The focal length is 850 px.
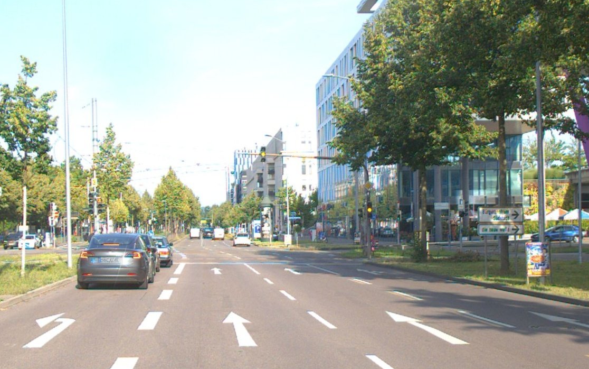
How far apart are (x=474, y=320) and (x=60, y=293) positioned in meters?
12.0

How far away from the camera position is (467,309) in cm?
1838

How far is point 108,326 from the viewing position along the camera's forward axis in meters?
14.5

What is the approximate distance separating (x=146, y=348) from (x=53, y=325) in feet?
12.6

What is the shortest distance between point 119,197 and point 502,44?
2787 cm

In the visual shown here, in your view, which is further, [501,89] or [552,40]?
[501,89]

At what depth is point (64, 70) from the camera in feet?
105

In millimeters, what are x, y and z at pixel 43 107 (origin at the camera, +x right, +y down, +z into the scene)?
(-7455, -2172, 25271)

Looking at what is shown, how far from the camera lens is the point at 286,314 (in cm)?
1683

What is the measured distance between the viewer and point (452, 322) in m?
15.3

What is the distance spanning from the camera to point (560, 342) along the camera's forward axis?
12.4m

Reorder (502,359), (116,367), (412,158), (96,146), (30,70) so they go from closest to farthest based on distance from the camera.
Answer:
(116,367), (502,359), (30,70), (412,158), (96,146)

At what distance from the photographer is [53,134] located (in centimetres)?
2500

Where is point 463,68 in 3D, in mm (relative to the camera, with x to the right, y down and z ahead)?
(5807, -3779, 29756)

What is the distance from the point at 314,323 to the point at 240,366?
209 inches

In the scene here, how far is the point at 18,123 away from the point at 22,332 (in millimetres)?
11836

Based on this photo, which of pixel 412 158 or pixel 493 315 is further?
pixel 412 158

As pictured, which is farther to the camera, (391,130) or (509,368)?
(391,130)

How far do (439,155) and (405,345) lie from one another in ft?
86.8

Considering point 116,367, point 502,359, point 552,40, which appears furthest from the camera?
point 552,40

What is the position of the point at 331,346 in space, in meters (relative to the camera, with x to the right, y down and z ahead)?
(0.52, 2.17, 11.90)

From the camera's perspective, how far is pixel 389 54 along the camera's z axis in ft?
128

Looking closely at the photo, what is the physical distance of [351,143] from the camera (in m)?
39.2
